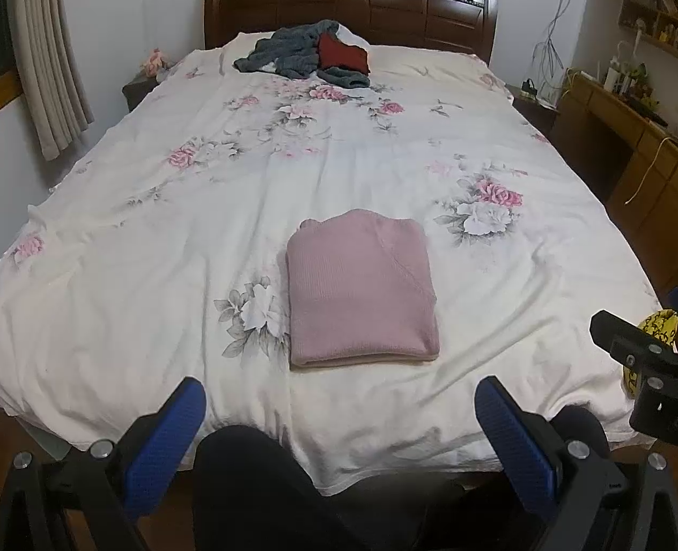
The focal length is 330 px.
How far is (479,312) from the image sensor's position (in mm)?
513

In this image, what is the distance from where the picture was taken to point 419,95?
3.829 feet

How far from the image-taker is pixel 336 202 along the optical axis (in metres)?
0.702

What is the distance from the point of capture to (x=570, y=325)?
0.494m

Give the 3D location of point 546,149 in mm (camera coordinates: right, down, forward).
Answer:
(784, -488, 1013)

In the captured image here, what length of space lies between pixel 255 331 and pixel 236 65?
1.354 metres

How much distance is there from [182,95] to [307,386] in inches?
48.22

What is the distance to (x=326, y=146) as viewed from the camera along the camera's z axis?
2.856 ft

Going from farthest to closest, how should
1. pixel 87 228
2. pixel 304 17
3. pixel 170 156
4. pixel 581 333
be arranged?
pixel 304 17 > pixel 170 156 > pixel 87 228 > pixel 581 333

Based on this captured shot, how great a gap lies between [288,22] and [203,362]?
1.892 m

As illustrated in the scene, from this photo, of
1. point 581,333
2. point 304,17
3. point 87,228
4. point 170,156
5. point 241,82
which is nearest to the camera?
point 581,333

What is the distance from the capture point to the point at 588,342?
1.552ft

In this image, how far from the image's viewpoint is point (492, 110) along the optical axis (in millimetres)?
1187

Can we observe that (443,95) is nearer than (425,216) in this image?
No

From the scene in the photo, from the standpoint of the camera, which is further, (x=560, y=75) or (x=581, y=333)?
(x=560, y=75)

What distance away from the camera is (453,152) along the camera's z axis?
0.876m

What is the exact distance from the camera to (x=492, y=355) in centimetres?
46.6

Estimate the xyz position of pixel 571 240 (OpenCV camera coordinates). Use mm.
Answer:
(554, -92, 645)

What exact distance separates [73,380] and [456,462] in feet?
2.018

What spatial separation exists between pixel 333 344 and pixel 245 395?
14.1 centimetres

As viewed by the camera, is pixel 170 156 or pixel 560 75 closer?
pixel 170 156

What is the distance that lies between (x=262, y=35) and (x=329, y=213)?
1.392 m

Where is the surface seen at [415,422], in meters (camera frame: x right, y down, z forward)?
(0.105, 0.200, 0.412)
